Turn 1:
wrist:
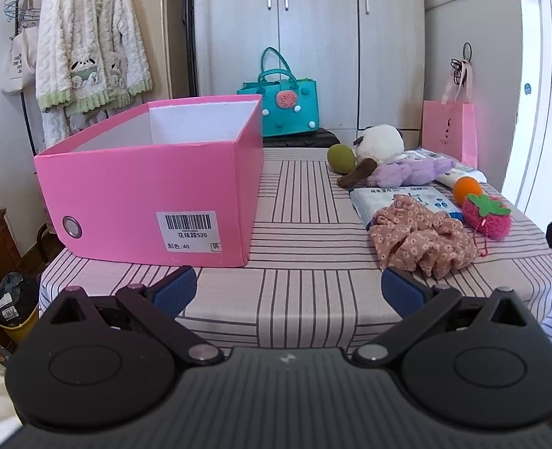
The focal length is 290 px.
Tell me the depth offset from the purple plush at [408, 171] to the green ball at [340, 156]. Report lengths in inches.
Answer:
3.0 inches
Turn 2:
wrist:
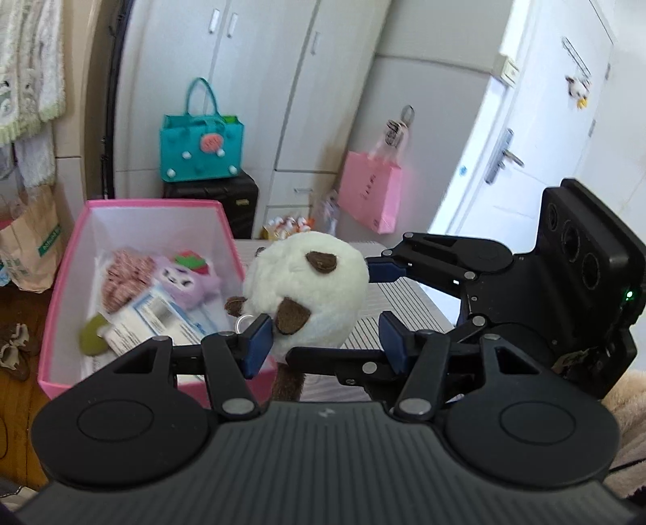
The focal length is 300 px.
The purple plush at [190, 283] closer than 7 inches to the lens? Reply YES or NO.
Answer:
NO
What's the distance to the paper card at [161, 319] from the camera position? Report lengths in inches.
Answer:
11.3 inches
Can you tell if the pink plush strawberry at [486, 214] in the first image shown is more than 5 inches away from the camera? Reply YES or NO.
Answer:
YES
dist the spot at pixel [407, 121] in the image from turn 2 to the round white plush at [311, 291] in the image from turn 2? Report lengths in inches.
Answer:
44.3 inches
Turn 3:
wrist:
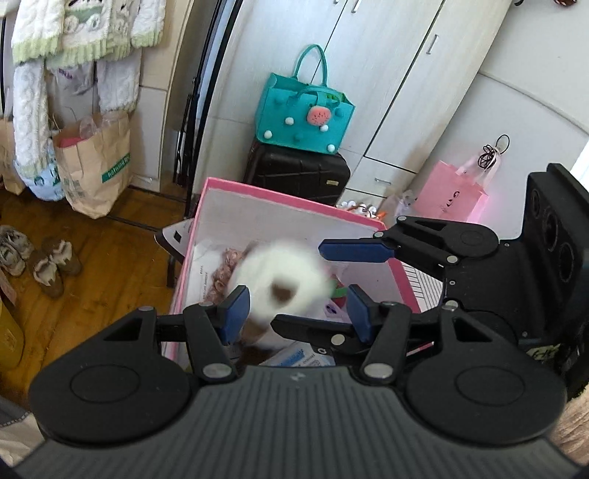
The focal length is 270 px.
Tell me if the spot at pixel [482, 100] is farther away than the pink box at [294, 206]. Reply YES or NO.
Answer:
YES
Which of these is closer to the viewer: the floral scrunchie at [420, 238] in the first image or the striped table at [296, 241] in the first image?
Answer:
The floral scrunchie
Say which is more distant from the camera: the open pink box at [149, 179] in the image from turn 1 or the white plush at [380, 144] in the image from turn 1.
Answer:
The white plush
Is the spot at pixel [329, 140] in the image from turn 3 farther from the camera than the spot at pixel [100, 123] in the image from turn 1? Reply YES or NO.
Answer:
YES
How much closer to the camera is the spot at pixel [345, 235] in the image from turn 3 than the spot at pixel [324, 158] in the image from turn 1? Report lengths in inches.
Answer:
6.6 inches
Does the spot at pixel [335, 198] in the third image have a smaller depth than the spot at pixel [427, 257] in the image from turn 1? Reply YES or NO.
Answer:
NO
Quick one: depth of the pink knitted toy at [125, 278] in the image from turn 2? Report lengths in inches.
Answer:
13.3 inches
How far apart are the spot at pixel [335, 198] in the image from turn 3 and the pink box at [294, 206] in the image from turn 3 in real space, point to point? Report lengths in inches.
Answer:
30.3 inches
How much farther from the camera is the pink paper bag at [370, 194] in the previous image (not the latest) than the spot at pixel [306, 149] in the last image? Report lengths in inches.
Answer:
10.6 inches
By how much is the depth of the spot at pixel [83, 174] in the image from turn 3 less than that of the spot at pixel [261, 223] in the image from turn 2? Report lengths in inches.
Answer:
30.0 inches
